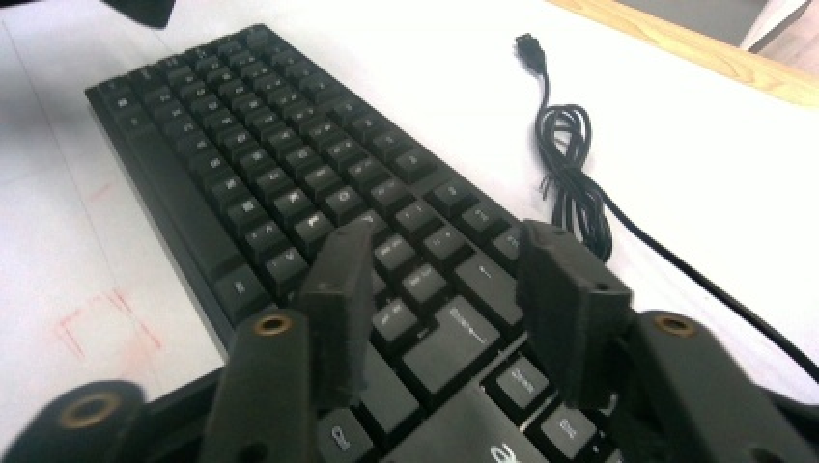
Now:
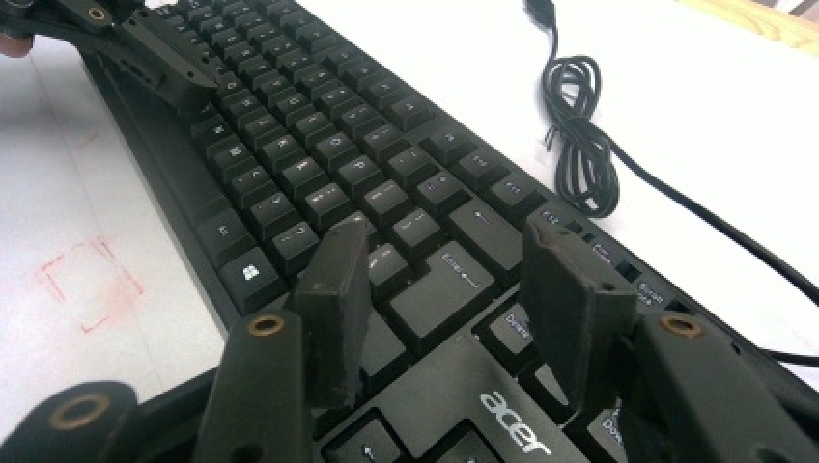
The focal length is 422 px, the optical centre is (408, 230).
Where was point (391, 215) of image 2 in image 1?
[400, 270]
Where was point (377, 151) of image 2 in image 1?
[384, 206]
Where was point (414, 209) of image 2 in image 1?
[422, 263]
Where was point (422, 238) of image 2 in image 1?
[430, 293]
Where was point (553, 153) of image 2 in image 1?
[548, 201]
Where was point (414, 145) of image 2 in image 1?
[419, 199]
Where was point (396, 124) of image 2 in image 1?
[401, 177]
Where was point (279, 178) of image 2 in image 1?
[291, 233]
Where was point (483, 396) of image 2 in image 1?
[493, 449]
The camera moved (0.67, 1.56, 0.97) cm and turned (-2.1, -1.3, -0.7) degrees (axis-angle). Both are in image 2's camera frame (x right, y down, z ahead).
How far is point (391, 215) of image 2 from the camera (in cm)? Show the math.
Same point in image 1: (400, 270)
Lens distortion: small
Corrected for the turn = (400, 270) rotated by (2.1, 1.3, 0.7) degrees = (409, 254)
Parallax in y = 254 - 215 = 39 px
Pixels from centre = 254 - 230 = 24 px
Depth = (focal length * move down - pixels from centre * move ahead) / parallax = (422 * 1.56 - 24 * 0.97) / 39 = (658.32 - 23.28) / 39 = 635.04 / 39 = 16.3 cm
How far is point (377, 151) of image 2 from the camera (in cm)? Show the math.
Same point in image 1: (384, 206)
Lens distortion: small
Corrected for the turn = (384, 206) rotated by (2.1, 1.3, 0.7) degrees = (394, 190)
Parallax in y = 190 - 151 = 39 px
Pixels from centre = 190 - 230 = -40 px
Depth = (focal length * move down - pixels from centre * move ahead) / parallax = (422 * 1.56 - (-40) * 0.97) / 39 = (658.32 - (-38.8)) / 39 = 697.12 / 39 = 17.9 cm
